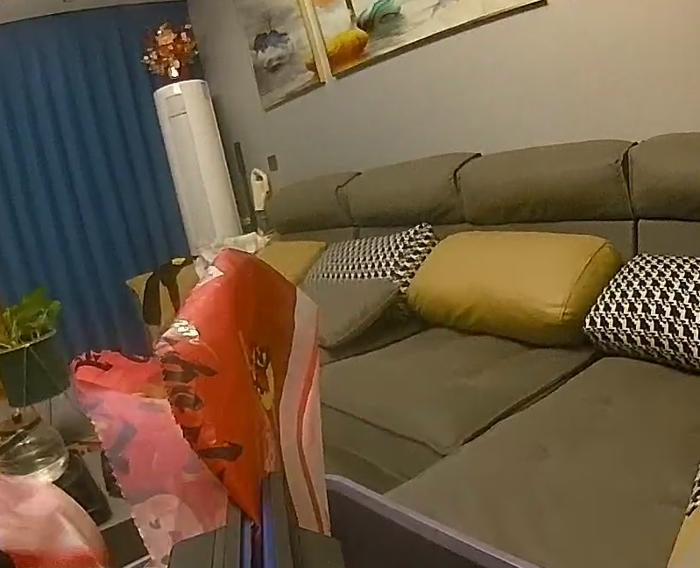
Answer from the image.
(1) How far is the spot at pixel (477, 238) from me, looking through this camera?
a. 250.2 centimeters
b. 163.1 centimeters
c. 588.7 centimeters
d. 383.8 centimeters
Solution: b.
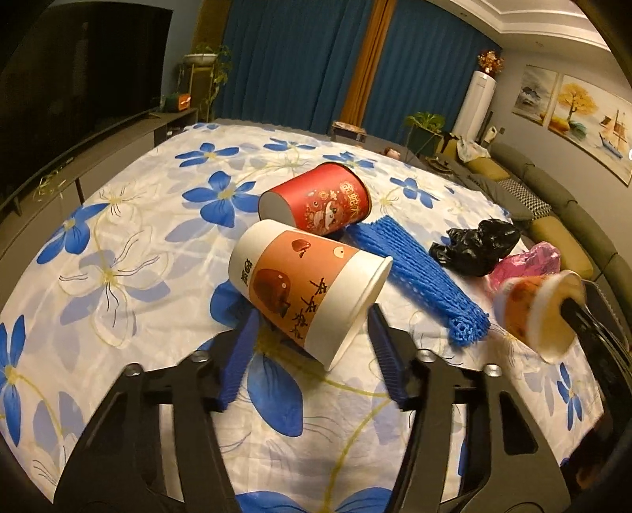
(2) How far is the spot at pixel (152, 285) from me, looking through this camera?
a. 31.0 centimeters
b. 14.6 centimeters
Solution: b.
